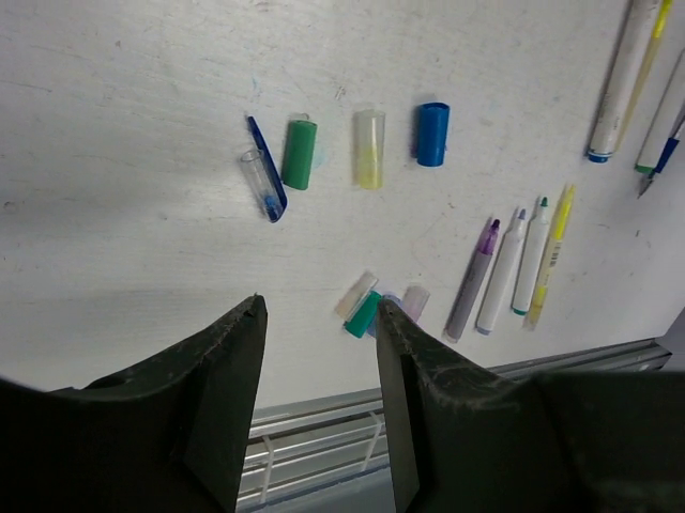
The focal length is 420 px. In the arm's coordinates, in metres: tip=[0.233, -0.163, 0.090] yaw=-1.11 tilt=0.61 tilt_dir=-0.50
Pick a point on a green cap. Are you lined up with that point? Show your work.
Green cap: pixel (300, 154)
Spot straight below the gripper: (245, 223)
Gap right in the picture: about 0.027 m
Gap up in the picture: about 0.032 m
Picture right, in the arm's axes = (cos(yaw), sin(yaw)) = (cos(-1.11), sin(-1.11)) = (0.445, -0.896)
Picture up, in the arm's axes = (-sin(yaw), cos(yaw)) = (0.896, 0.445)
Move = gap right * picture right + gap up * picture up = 0.027 * (0.445, -0.896) + 0.032 * (0.896, 0.445) = (0.041, -0.010) m
Target = tip + move = (0.233, -0.163) + (0.041, -0.010) = (0.274, -0.173) m
Length of the move = sqrt(0.041^2 + (-0.010)^2) = 0.042 m
Lined up (within 0.02 m)? 0.042 >= 0.02, so no
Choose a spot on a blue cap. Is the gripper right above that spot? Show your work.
Blue cap: pixel (432, 135)
Spot straight below the gripper: (245, 223)
Gap right in the picture: about 0.100 m
Gap up in the picture: about 0.033 m
Picture right, in the arm's axes = (cos(yaw), sin(yaw)) = (cos(-1.11), sin(-1.11)) = (0.445, -0.896)
Picture up, in the arm's axes = (-sin(yaw), cos(yaw)) = (0.896, 0.445)
Move = gap right * picture right + gap up * picture up = 0.100 * (0.445, -0.896) + 0.033 * (0.896, 0.445) = (0.074, -0.075) m
Target = tip + move = (0.233, -0.163) + (0.074, -0.075) = (0.307, -0.238) m
Length of the move = sqrt(0.074^2 + (-0.075)^2) = 0.105 m
Lined up (within 0.02 m)? 0.105 >= 0.02, so no
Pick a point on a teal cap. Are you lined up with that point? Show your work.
Teal cap: pixel (363, 314)
Spot straight below the gripper: (245, 223)
Gap right in the picture: about 0.066 m
Gap up in the picture: about -0.080 m
Picture right, in the arm's axes = (cos(yaw), sin(yaw)) = (cos(-1.11), sin(-1.11)) = (0.445, -0.896)
Picture up, in the arm's axes = (-sin(yaw), cos(yaw)) = (0.896, 0.445)
Move = gap right * picture right + gap up * picture up = 0.066 * (0.445, -0.896) + (-0.080) * (0.896, 0.445) = (-0.042, -0.095) m
Target = tip + move = (0.233, -0.163) + (-0.042, -0.095) = (0.191, -0.258) m
Length of the move = sqrt((-0.042)^2 + (-0.095)^2) = 0.104 m
Lined up (within 0.02 m)? 0.104 >= 0.02, so no
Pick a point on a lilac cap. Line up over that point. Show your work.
Lilac cap: pixel (414, 302)
Spot straight below the gripper: (245, 223)
Gap right in the picture: about 0.111 m
Gap up in the picture: about -0.087 m
Picture right, in the arm's axes = (cos(yaw), sin(yaw)) = (cos(-1.11), sin(-1.11)) = (0.445, -0.896)
Picture up, in the arm's axes = (-sin(yaw), cos(yaw)) = (0.896, 0.445)
Move = gap right * picture right + gap up * picture up = 0.111 * (0.445, -0.896) + (-0.087) * (0.896, 0.445) = (-0.029, -0.138) m
Target = tip + move = (0.233, -0.163) + (-0.029, -0.138) = (0.204, -0.301) m
Length of the move = sqrt((-0.029)^2 + (-0.138)^2) = 0.141 m
Lined up to begin with (within 0.02 m)? 0.141 >= 0.02, so no
